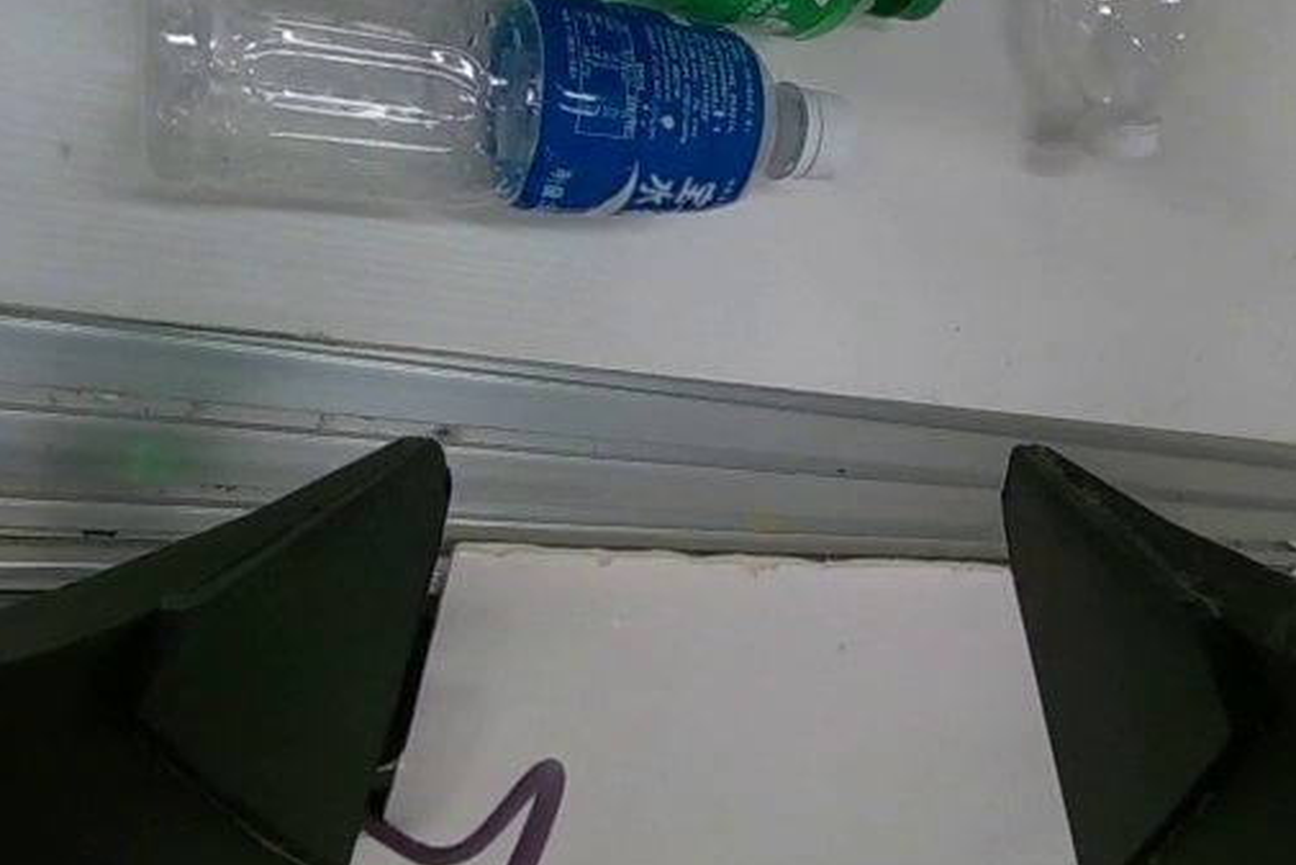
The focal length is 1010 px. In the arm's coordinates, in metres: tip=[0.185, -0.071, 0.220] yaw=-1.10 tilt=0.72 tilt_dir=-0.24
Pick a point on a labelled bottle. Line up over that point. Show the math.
Labelled bottle: at (309, 73)
Spot straight below the gripper: (417, 201)
Gap right in the image ~ -0.031 m
Gap up in the image ~ 0.045 m
Image right, in the arm's axes = (cos(yaw), sin(yaw)) = (cos(-1.10), sin(-1.10)) = (0.454, -0.891)
Image up, in the arm's axes = (-sin(yaw), cos(yaw)) = (0.891, 0.454)
Move = gap right * image right + gap up * image up = -0.031 * (0.454, -0.891) + 0.045 * (0.891, 0.454) = (0.026, 0.048) m
Goal = tip + move = (0.185, -0.071) + (0.026, 0.048) = (0.211, -0.023) m
Distance to move = sqrt(0.026**2 + 0.048**2) = 0.055 m
Lined up before moving (within 0.02 m)? 0.055 >= 0.02, so no
